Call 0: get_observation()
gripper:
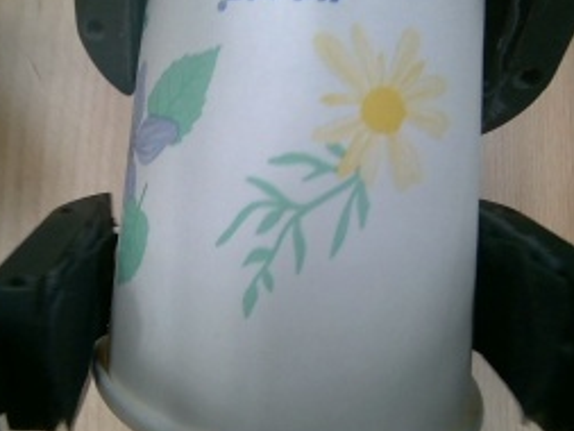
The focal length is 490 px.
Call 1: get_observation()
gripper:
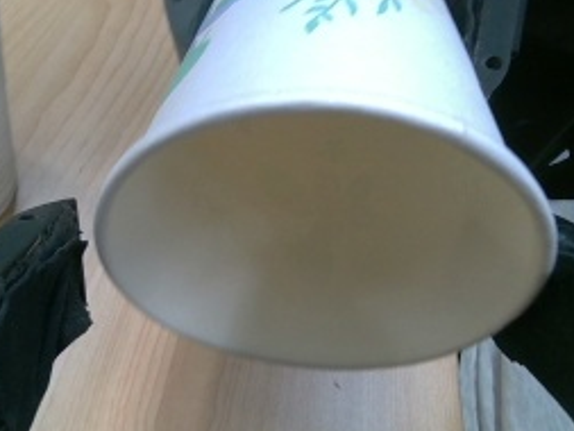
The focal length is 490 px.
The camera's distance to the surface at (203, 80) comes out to 73 mm.
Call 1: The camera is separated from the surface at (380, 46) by 74 mm.
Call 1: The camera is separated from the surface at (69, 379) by 182 mm.
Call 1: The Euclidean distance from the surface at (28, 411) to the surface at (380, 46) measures 79 mm.
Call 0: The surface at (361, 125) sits 65 mm from the camera.
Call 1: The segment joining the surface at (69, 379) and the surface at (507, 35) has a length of 182 mm.
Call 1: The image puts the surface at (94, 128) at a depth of 257 mm.
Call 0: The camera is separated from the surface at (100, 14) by 72 mm.
